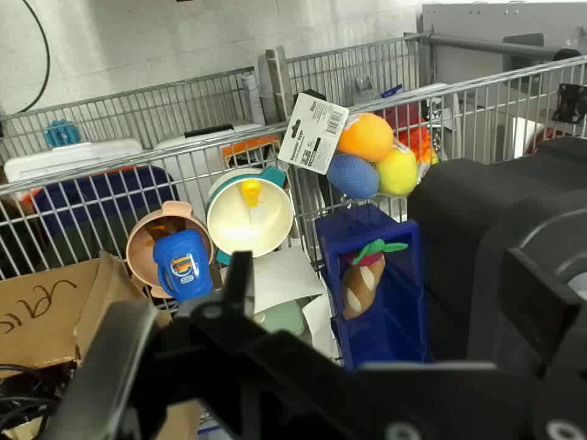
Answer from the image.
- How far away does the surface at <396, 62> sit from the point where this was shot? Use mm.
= 1324
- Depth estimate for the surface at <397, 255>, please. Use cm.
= 65.4
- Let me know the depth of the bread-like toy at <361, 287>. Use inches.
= 26.6
